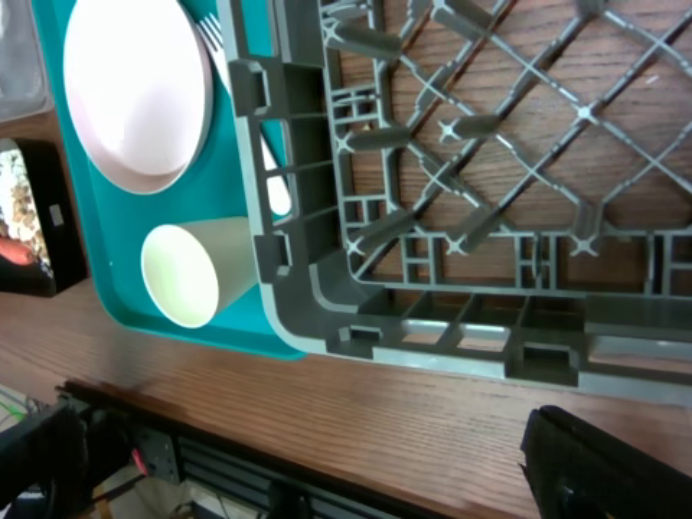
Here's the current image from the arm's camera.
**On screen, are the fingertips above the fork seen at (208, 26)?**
No.

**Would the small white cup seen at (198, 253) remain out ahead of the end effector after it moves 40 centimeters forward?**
No

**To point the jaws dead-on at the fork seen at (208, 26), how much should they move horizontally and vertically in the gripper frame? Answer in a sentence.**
The sideways and vertical offset from the gripper's axis to the fork seen at (208, 26) is 76 millimeters left and 84 millimeters up.

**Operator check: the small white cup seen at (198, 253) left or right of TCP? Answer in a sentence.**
With the gripper as reference, the small white cup seen at (198, 253) sits to the left.

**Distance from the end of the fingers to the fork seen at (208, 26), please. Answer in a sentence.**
Distance from the claw tips to the fork seen at (208, 26) is estimated at 349 millimeters.

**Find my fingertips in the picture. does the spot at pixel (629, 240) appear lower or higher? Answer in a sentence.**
In the picture, the spot at pixel (629, 240) appears higher than the fingertips.

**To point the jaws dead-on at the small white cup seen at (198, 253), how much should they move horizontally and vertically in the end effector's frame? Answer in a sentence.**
In gripper coordinates, pointing the fingers straight at the small white cup seen at (198, 253) calls for a shift of 74 millimeters left and 59 millimeters down.

